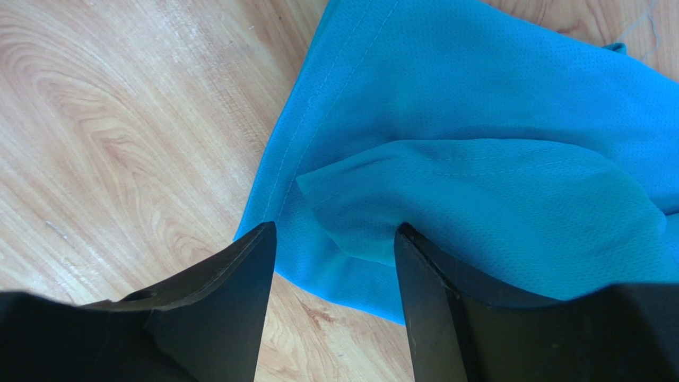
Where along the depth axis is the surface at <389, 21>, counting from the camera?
Looks like 119 mm.
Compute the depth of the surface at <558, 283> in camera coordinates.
129 mm, roughly.
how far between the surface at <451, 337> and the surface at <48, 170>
approx 184 mm
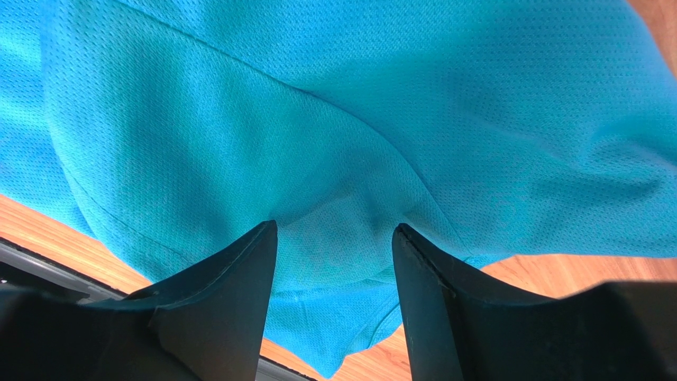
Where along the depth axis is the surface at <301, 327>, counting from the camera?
Looks like 199 mm.
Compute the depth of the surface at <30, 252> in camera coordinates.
188 mm, roughly.
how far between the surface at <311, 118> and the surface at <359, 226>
approx 55 mm
